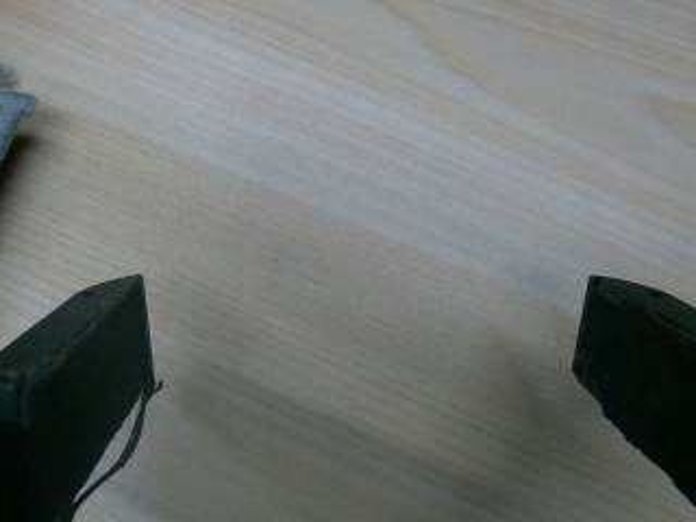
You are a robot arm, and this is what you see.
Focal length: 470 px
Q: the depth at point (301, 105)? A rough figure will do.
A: About 13 cm
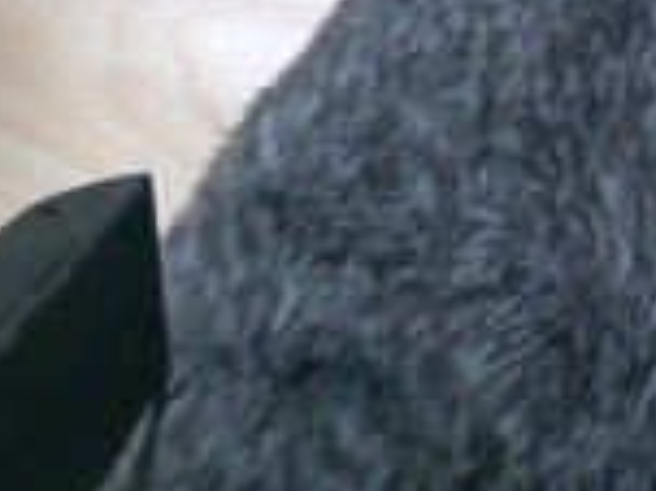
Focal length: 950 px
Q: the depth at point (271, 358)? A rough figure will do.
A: About 14 cm
